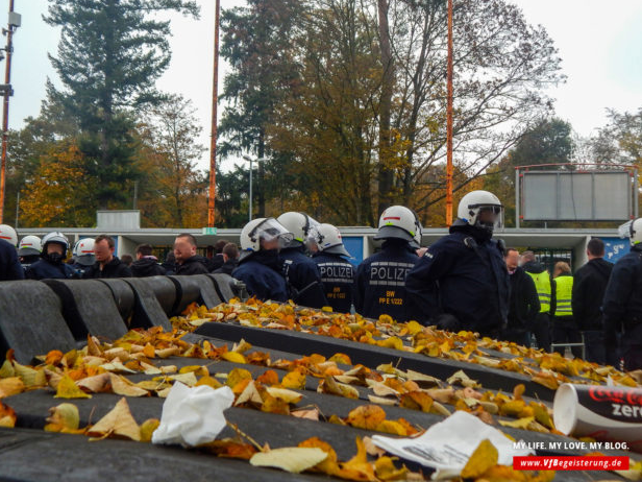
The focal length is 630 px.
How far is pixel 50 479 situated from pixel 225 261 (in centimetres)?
870

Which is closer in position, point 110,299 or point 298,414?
point 298,414

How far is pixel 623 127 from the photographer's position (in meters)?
42.7

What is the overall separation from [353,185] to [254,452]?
23086 mm

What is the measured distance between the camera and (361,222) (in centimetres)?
2439

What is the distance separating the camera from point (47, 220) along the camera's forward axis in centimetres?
3759

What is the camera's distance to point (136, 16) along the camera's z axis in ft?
119

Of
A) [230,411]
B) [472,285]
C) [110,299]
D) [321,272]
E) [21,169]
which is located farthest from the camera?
[21,169]

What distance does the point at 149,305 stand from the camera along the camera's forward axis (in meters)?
3.50

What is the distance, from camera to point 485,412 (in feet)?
6.56

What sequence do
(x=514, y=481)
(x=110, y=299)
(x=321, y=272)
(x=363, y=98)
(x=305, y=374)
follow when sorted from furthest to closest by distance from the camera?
(x=363, y=98)
(x=321, y=272)
(x=110, y=299)
(x=305, y=374)
(x=514, y=481)

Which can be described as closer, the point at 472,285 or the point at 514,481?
the point at 514,481

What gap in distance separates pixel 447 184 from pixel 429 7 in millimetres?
7043

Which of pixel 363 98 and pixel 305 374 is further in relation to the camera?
pixel 363 98

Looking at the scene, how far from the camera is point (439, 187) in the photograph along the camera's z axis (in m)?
24.6

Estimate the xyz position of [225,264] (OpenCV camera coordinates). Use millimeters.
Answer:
(-1439, 354, 9461)

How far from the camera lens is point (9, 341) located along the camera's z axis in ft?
6.75

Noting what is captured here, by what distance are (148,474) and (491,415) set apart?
129 cm

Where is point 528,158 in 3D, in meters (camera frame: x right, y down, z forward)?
(16.33, -6.51, 49.24)

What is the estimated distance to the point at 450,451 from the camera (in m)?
1.42

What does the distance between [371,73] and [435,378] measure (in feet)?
69.5

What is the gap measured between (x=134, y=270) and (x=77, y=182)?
102 ft

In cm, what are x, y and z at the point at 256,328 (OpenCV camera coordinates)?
(-34, 46, 330)
